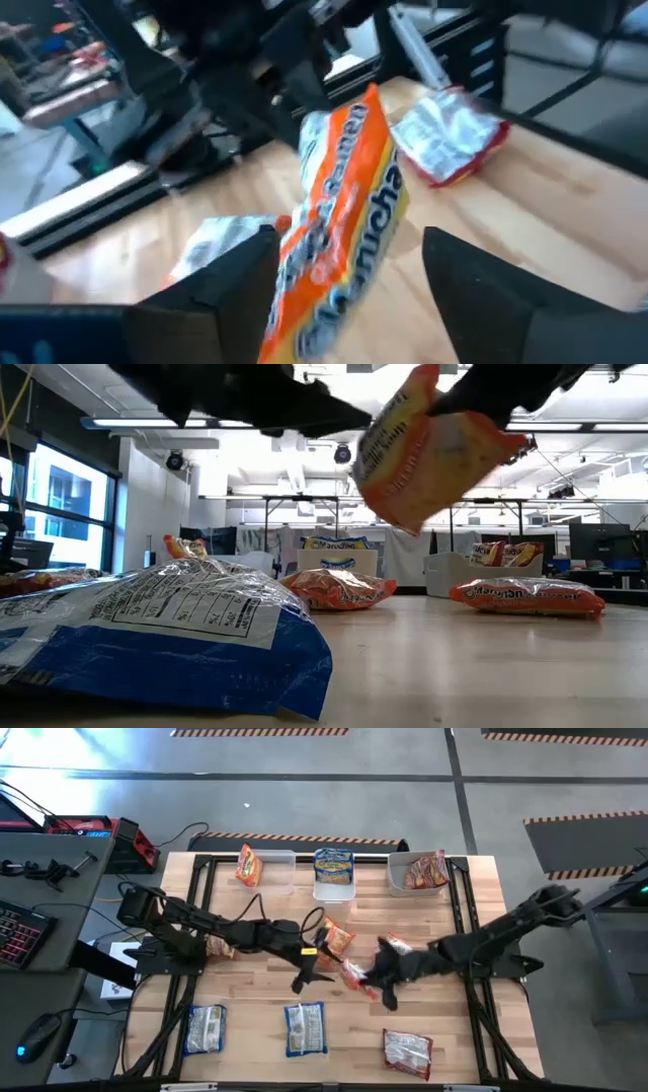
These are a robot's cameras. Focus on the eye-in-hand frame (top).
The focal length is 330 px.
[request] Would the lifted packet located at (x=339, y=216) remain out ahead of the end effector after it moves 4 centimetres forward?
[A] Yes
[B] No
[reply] [B]
